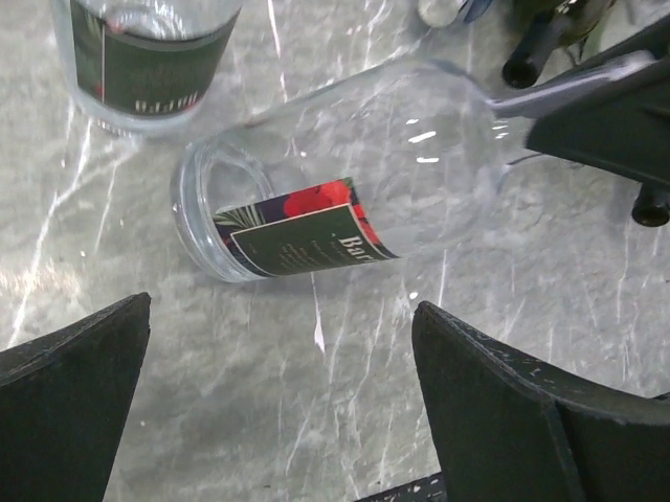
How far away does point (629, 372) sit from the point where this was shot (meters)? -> Its depth is about 0.463 meters.
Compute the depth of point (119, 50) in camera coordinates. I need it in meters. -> 0.201 meters from the camera.
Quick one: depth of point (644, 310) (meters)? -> It's about 0.492 meters away.
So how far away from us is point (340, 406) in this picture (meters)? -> It's roughly 0.319 meters from the lens.
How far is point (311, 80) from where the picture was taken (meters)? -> That's 0.359 meters.
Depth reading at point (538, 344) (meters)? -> I'd estimate 0.415 meters.
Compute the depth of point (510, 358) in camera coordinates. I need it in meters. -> About 0.099 meters from the camera.
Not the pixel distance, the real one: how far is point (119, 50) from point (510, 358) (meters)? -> They're about 0.206 meters apart.
